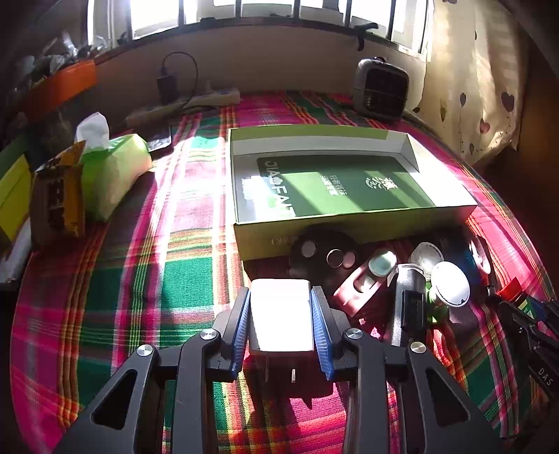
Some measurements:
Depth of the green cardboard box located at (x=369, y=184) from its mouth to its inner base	3.3 centimeters
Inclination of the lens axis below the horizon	48°
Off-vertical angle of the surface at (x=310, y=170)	90°
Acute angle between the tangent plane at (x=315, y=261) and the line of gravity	55°
